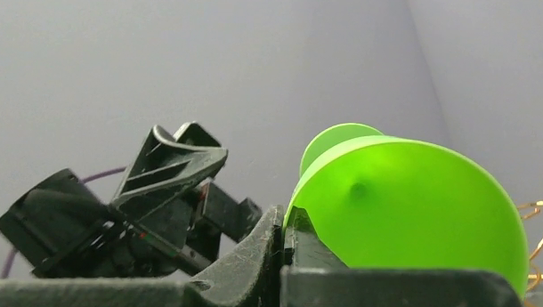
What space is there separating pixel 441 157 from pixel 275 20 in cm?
66.4

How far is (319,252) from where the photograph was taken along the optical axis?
0.312 feet

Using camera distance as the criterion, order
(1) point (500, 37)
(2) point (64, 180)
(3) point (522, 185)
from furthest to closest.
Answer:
(3) point (522, 185)
(1) point (500, 37)
(2) point (64, 180)

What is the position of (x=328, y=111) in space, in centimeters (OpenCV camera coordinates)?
(11.5, -8.4, 77.7)

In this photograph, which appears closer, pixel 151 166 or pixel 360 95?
pixel 151 166

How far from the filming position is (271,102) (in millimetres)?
750

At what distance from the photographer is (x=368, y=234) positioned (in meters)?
0.171

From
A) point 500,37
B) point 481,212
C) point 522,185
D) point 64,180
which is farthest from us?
point 522,185

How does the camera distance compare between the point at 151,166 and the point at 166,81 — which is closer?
the point at 151,166

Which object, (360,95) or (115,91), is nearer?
(115,91)

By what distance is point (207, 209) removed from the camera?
0.333 m

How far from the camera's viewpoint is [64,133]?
2.194ft

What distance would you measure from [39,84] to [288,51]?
1.415ft

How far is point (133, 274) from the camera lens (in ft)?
1.036

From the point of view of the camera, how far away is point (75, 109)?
0.674 meters

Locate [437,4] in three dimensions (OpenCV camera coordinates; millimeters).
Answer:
(329, -296, 749)

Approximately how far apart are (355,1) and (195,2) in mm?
319

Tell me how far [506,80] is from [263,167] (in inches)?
18.70

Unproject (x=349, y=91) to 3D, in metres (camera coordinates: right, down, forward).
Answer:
(0.161, -0.128, 0.790)

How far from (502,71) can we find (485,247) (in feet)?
2.171

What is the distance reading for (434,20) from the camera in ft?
2.527

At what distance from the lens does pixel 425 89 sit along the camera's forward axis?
0.836 meters

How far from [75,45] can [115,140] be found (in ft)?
0.552
